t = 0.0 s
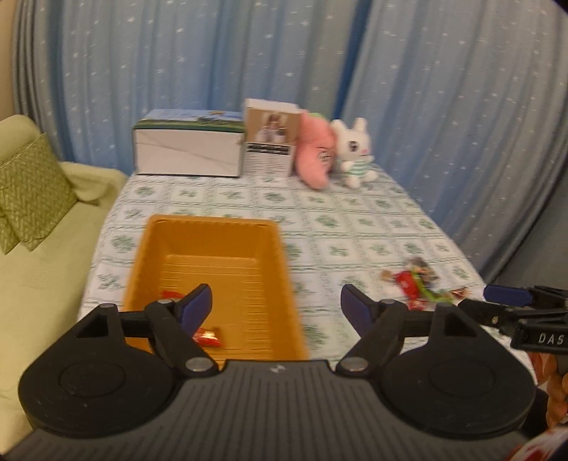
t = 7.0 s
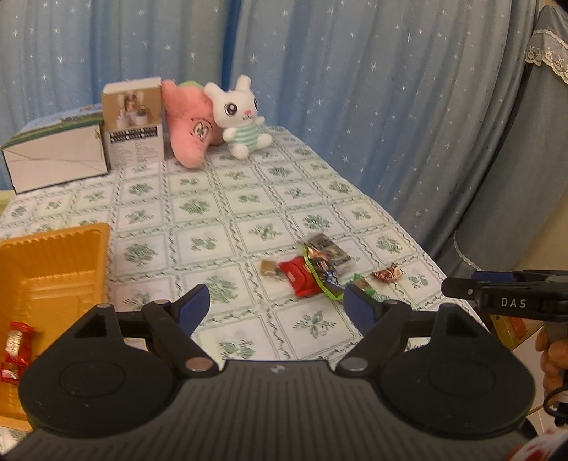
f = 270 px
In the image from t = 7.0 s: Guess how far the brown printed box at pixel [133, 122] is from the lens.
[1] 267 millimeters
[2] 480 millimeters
[2] 480 millimeters
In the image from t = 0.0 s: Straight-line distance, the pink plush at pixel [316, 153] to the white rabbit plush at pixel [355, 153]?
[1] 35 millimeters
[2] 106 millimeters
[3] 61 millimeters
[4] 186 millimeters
[2] 106 millimeters
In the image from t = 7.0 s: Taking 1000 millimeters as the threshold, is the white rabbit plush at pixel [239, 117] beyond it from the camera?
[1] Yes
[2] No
[2] No
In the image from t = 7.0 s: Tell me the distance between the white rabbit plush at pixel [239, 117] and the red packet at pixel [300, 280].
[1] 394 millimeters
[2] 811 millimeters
[1] 394 millimeters
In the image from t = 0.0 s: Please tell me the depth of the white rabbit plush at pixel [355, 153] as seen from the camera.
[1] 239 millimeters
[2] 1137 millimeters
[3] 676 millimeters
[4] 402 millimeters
[3] 676 millimeters
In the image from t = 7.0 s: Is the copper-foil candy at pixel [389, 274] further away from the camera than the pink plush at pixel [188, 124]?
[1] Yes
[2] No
[2] No
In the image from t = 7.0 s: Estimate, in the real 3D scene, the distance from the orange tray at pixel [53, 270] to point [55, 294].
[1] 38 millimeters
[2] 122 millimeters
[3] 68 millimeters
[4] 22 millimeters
[1] 38 millimeters
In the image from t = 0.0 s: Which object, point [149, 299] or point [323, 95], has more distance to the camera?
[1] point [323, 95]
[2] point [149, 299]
[1] point [323, 95]
